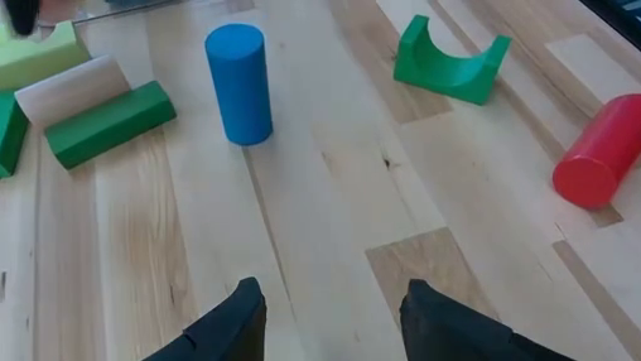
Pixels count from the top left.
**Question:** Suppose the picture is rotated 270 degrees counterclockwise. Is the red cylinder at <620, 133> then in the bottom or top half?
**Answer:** bottom

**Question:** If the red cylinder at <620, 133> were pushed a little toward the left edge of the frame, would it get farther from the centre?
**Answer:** no

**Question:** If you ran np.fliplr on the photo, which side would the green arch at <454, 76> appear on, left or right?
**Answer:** left

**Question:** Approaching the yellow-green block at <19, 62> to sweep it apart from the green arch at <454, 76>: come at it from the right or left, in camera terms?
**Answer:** right

